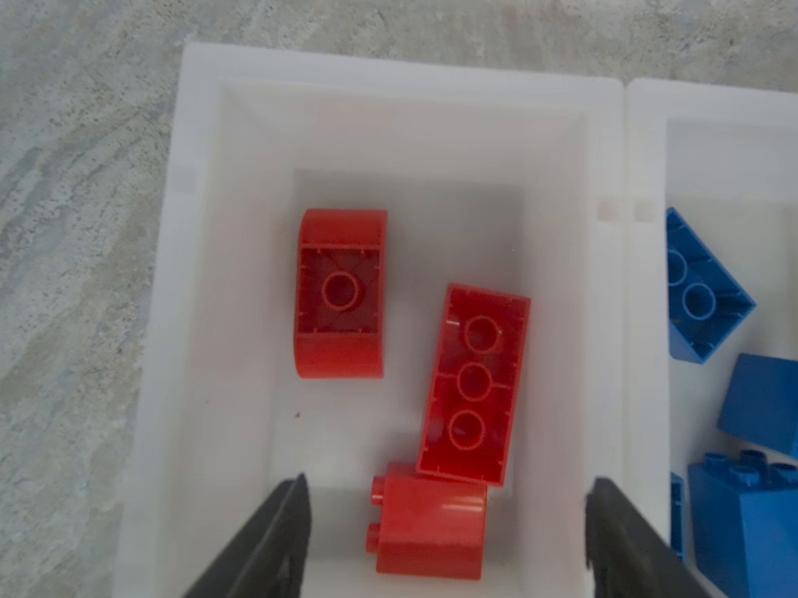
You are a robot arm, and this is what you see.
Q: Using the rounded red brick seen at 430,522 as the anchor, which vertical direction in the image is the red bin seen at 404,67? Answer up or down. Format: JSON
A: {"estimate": "up"}
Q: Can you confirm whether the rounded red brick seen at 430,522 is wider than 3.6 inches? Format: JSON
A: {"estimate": false}
